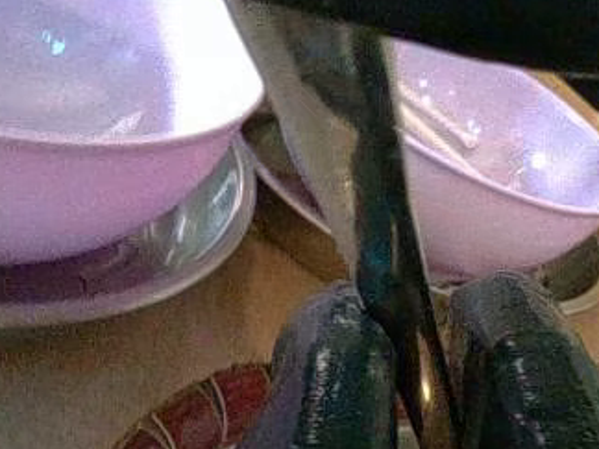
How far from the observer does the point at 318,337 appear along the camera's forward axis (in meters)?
0.08

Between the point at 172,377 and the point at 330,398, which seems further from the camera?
the point at 172,377

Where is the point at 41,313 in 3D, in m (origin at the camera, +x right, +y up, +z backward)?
(-0.053, -0.019, -0.158)

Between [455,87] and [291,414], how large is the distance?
27.8cm

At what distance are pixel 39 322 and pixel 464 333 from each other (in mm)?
106

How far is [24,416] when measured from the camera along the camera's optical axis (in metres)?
0.17

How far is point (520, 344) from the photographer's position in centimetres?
7.2

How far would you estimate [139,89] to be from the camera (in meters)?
0.23

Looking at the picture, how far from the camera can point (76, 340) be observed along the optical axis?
0.19 m

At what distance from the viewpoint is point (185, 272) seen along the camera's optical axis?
183mm

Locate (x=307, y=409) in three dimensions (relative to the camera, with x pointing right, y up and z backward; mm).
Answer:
(1, -17, -67)

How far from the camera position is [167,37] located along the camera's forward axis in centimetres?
23.0

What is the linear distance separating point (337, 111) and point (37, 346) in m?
0.14

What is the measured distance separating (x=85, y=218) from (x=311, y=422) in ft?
0.36

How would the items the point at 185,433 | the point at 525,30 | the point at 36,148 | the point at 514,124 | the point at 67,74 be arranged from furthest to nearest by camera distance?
1. the point at 514,124
2. the point at 67,74
3. the point at 185,433
4. the point at 36,148
5. the point at 525,30

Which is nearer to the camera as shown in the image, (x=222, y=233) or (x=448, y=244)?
(x=222, y=233)

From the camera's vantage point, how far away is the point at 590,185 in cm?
28.1

